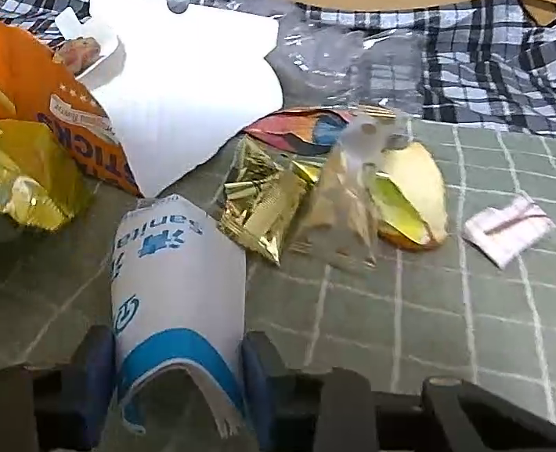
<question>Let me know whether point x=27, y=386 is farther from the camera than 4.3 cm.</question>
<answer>Yes.</answer>
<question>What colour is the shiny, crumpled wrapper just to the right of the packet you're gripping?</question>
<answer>The shiny, crumpled wrapper is gold.</answer>
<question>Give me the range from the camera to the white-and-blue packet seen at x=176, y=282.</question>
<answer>13.7 cm.</answer>
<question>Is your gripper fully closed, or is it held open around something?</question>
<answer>It is held partly open, with its fingers on either side of a white-and-blue packet.</answer>
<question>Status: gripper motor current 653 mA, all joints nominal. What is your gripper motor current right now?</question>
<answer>653 mA.</answer>
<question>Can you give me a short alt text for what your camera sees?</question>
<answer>Gripper fingers hold a white-and-blue packet over a grey-green surface with pale grid lines, strewn with wrappers and other litter.</answer>
